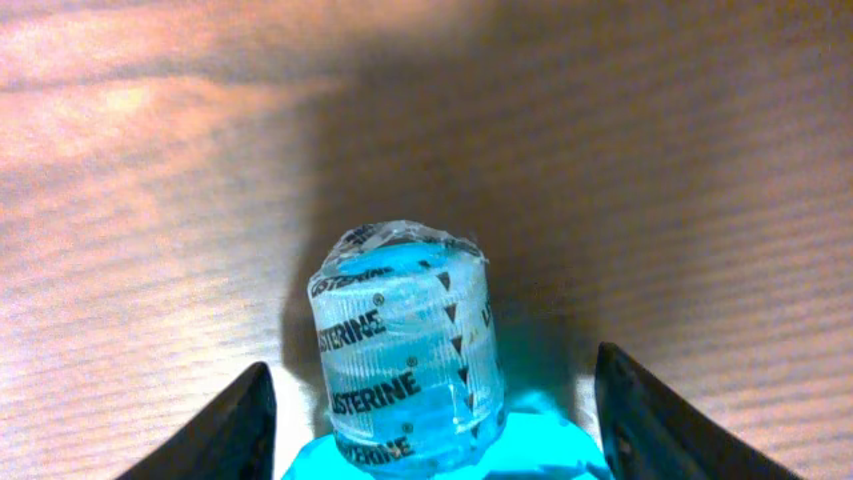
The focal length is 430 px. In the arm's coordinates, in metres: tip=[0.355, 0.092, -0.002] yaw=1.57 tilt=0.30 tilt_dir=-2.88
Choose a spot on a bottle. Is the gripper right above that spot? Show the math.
Bottle: at (433, 427)
Going straight down, the gripper lands at: (421, 396)
Gap right in the image ≈ 0.004 m
Gap up in the image ≈ 0.005 m (measured parallel to the ground, though from here the point appears below the landing spot)
Image right, in the arm's axes = (cos(yaw), sin(yaw)) = (cos(1.57), sin(1.57)) = (0.001, 1.000)
Image up, in the arm's axes = (-sin(yaw), cos(yaw)) = (-1.000, 0.001)
Move = gap right × image right + gap up × image up = 0.004 × (0.001, 1.000) + 0.005 × (-1.000, 0.001) = (-0.005, 0.004) m
New position = tip + move = (0.355, 0.092) + (-0.005, 0.004) = (0.350, 0.096) m
Length of the move = √((-0.005)² + 0.004²) = 0.006 m
Lined up (within 0.02 m)? 0.006 < 0.02, so yes
